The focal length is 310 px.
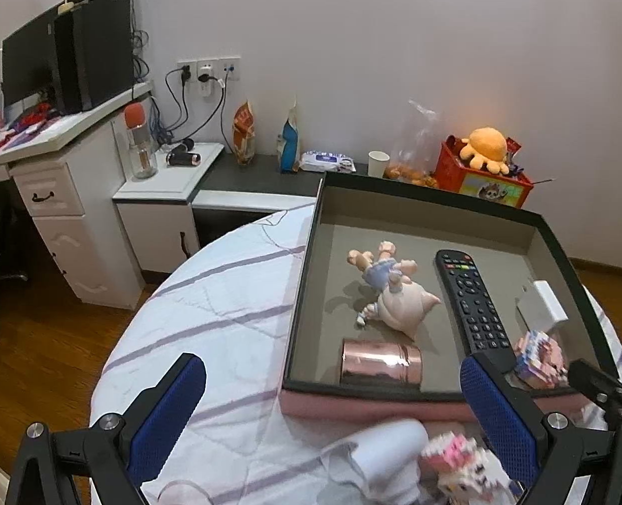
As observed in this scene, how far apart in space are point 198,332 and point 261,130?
3.332ft

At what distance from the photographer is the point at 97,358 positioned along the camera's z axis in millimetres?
893

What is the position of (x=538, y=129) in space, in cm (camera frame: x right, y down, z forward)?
(91.7, -52.3, 93.0)

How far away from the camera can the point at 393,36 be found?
814 mm

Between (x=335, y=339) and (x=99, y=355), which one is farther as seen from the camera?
(x=99, y=355)

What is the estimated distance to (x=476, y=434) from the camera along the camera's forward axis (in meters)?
0.178

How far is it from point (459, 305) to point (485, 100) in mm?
1035

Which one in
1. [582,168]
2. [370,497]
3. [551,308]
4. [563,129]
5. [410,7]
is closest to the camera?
[370,497]

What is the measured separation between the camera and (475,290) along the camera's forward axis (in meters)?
0.261

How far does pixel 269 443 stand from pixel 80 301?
1329 mm

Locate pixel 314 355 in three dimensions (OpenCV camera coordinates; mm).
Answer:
(2, 78, 225)

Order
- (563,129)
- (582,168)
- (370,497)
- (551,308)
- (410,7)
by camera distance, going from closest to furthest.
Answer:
(370,497), (551,308), (410,7), (563,129), (582,168)

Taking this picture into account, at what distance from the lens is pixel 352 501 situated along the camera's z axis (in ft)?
0.480

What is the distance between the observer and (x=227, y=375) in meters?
0.209

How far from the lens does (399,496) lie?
0.430ft

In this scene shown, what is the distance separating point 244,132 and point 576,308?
3.384 feet

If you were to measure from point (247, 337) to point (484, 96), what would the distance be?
3.776ft

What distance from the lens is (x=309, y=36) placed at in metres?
0.846

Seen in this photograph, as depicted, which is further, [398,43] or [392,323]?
[398,43]

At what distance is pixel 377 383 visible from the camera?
0.558ft

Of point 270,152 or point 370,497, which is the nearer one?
point 370,497

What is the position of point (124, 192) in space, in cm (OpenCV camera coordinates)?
(-62.4, -20.7, 88.2)

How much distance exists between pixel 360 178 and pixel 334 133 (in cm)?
84.5
